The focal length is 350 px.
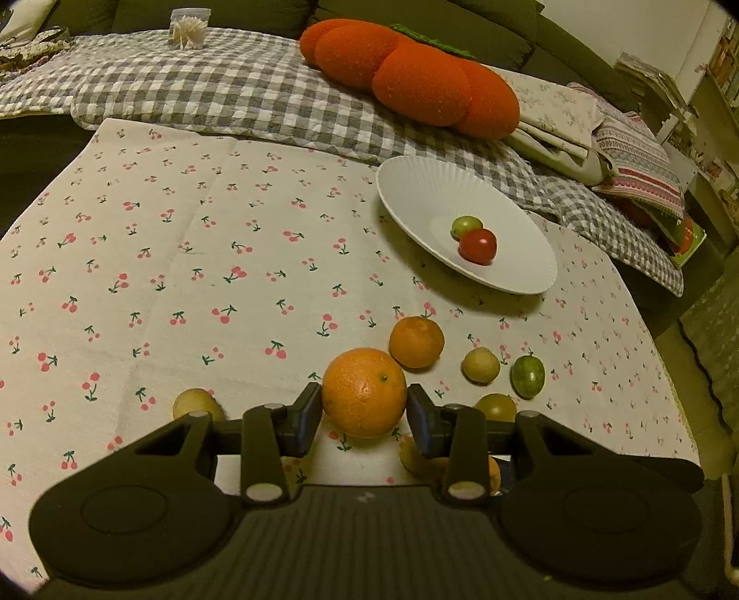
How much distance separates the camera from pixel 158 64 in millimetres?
304

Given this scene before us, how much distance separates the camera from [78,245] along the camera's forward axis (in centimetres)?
19.7

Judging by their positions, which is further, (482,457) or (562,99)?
(562,99)

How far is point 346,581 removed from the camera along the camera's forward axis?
39 millimetres

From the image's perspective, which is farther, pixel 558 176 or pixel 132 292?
pixel 558 176

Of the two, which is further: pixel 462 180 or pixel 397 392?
pixel 462 180

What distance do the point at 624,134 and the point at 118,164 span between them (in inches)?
37.23

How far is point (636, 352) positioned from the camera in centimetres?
36.2

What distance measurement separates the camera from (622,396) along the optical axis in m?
0.294

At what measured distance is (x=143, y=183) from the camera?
260mm

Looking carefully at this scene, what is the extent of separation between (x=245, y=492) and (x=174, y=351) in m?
0.154

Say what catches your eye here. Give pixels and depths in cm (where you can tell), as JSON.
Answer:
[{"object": "clear jar", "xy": [186, 27]}, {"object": "orange pumpkin cushion", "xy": [410, 76], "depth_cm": 34.2}, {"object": "white ribbed plate", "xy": [415, 194], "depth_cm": 35.4}]

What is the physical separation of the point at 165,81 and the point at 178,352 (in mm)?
354

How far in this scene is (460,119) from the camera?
39.5 cm

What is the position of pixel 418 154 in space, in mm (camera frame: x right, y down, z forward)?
(67, -198, 404)

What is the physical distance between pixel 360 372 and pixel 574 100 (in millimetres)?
811

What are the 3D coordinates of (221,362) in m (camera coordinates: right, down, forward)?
(-0.086, 0.031, 0.193)

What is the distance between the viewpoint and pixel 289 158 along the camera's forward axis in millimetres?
355
